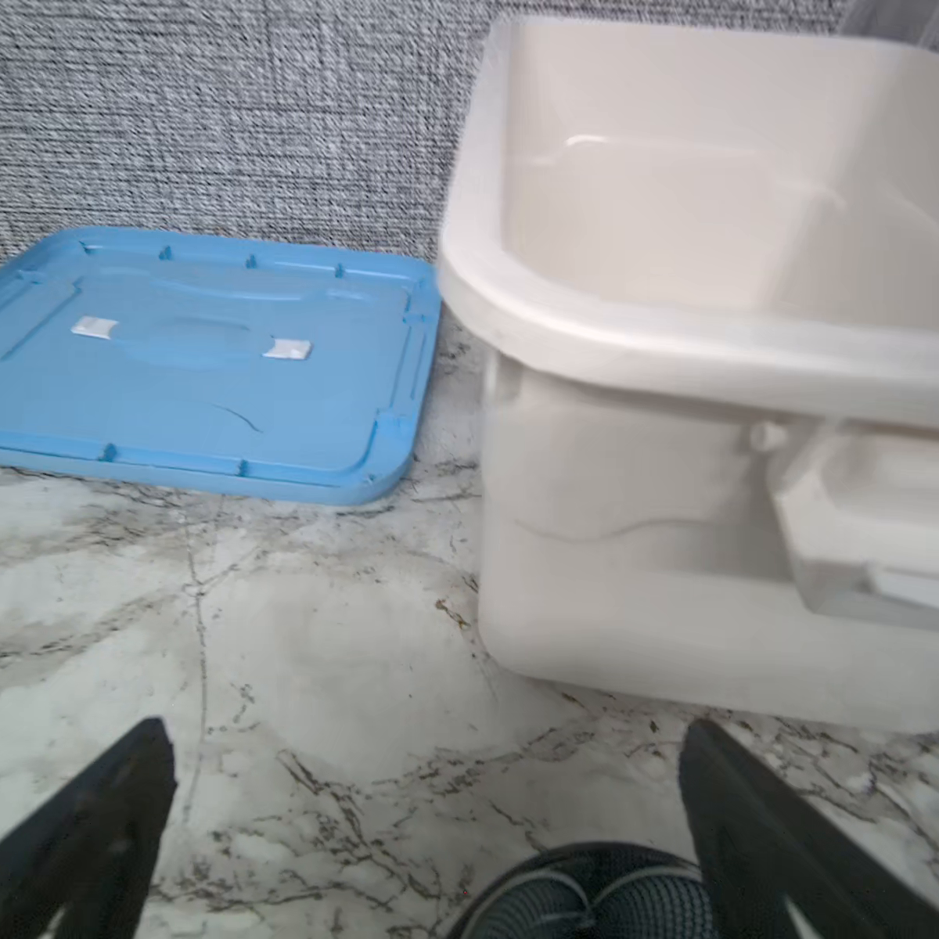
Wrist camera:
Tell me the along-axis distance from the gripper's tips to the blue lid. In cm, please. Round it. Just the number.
25
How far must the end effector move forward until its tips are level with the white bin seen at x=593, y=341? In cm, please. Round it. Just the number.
2
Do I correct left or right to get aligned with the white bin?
right
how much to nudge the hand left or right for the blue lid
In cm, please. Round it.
17 left
